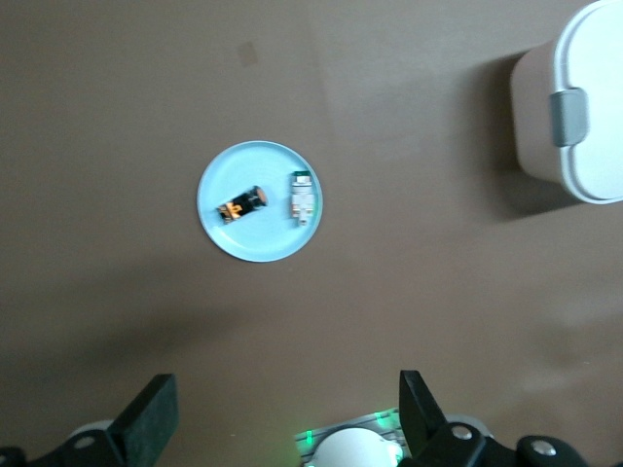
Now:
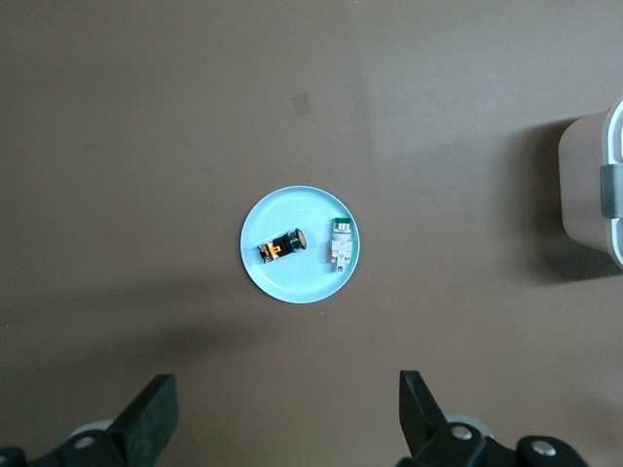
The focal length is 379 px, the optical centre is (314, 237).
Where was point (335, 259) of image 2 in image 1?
[297, 213]
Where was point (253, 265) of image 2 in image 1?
[214, 227]
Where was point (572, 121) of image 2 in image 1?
[523, 53]
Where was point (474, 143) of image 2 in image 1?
[428, 83]
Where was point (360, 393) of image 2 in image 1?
[336, 344]
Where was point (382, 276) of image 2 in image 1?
[346, 227]
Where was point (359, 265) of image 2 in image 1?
[323, 217]
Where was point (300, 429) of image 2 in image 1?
[280, 386]
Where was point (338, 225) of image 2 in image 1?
[297, 178]
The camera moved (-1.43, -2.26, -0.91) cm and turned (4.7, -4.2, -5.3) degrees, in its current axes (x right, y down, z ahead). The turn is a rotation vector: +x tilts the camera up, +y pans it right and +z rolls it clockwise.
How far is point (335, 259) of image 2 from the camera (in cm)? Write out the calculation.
In image 1: (297, 213)
Lens distortion: small
Without the rotation = (297, 213) rotated by (-4.7, 4.2, 5.3) degrees = (326, 244)
Parallax in y = 244 - 259 = -15 px
Pixels from centre = 244 - 237 = 7 px
Depth = (focal length * move down - pixels from centre * move ahead) / parallax = (379 * (-2.26) - 7 * (-0.91)) / (-15) = (-856.54 - (-6.37)) / (-15) = -850.17 / (-15) = 56.7 cm
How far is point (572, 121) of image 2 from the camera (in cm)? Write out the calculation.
In image 1: (523, 53)
Lens distortion: small
Without the rotation = (523, 53) rotated by (-4.7, 4.2, 5.3) degrees = (568, 104)
Parallax in y = 104 - 121 = -17 px
Pixels from centre = 104 - 237 = -133 px
Depth = (focal length * move down - pixels from centre * move ahead) / parallax = (379 * (-2.26) - (-133) * (-0.91)) / (-17) = (-856.54 - 121.03) / (-17) = -977.57 / (-17) = 57.5 cm
